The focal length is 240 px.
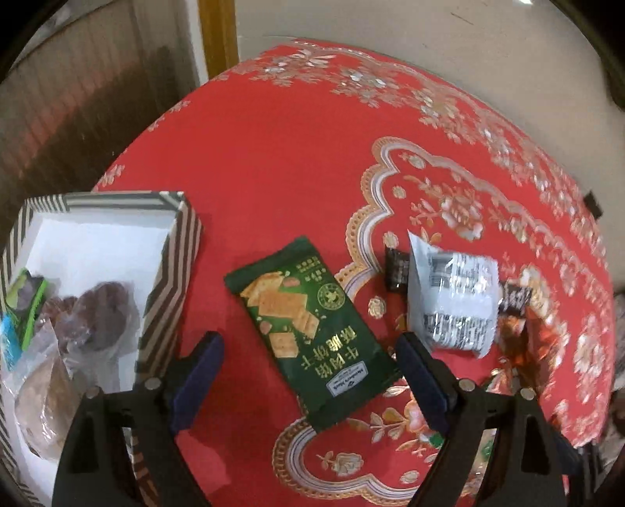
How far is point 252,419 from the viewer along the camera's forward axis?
4.03 inches

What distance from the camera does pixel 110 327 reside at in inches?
3.36

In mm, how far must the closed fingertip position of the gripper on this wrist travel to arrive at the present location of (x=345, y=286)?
32

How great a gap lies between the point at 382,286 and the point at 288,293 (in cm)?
5.5

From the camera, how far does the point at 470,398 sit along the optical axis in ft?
0.193

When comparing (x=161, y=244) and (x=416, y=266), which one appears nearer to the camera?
(x=416, y=266)

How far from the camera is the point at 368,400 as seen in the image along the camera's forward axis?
100mm

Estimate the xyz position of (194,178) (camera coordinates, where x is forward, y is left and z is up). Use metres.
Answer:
(0.153, 0.084, 0.066)

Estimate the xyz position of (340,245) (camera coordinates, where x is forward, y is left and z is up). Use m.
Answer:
(0.142, -0.019, 0.014)

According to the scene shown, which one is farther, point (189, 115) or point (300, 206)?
point (189, 115)

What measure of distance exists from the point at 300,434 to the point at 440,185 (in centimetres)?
20.6

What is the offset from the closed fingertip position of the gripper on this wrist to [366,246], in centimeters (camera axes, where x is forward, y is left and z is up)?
(1.3, -3.6, 4.8)

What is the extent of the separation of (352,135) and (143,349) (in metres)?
0.212

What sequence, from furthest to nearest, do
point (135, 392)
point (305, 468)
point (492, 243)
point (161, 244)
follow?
point (492, 243) > point (161, 244) > point (305, 468) > point (135, 392)

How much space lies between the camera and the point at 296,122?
184mm

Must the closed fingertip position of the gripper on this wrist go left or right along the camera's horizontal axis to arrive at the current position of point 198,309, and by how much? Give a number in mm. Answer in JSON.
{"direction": "left", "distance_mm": 61}

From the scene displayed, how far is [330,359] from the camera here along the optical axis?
10.7 cm

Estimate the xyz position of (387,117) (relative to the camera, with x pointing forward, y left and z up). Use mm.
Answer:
(203, -81, 157)

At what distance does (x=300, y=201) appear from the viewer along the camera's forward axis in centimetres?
15.2

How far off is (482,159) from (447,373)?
0.840 ft

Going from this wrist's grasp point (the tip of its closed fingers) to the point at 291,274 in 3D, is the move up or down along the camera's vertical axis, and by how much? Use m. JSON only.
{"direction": "up", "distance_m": 0.032}

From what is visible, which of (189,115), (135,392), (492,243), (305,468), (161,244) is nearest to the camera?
(135,392)

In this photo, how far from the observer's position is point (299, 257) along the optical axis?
0.424 ft

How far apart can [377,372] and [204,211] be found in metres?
0.140

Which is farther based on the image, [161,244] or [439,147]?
[439,147]

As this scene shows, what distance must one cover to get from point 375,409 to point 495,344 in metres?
0.101

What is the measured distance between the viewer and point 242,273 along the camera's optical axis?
0.126 meters
